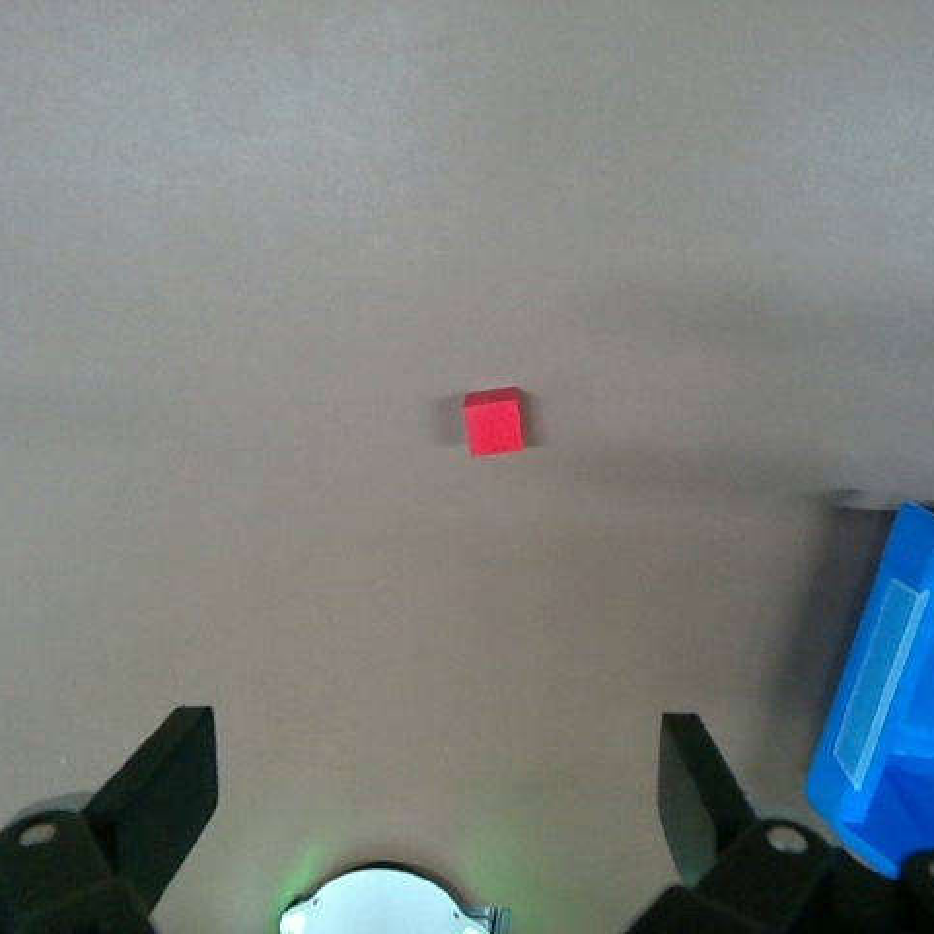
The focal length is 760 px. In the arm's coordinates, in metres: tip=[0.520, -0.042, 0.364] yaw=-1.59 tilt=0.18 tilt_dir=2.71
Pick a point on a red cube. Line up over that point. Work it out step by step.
Red cube: at (491, 413)
Where the gripper would land: (508, 439)
Offset right in the image ≈ -0.010 m
Offset up in the image ≈ 0.017 m
Image right, in the arm's axes = (cos(yaw), sin(yaw)) = (cos(-1.59), sin(-1.59)) = (-0.019, -1.000)
Image up, in the arm's axes = (-sin(yaw), cos(yaw)) = (1.000, -0.019)
Move = offset right × image right + offset up × image up = -0.010 × (-0.019, -1.000) + 0.017 × (1.000, -0.019) = (0.017, 0.010) m
New position = tip + move = (0.520, -0.042) + (0.017, 0.010) = (0.537, -0.032) m
Length of the move = √(0.017² + 0.010²) = 0.01972 m
Lined up before moving (within 0.02 m)? 0.01972 < 0.02, so yes
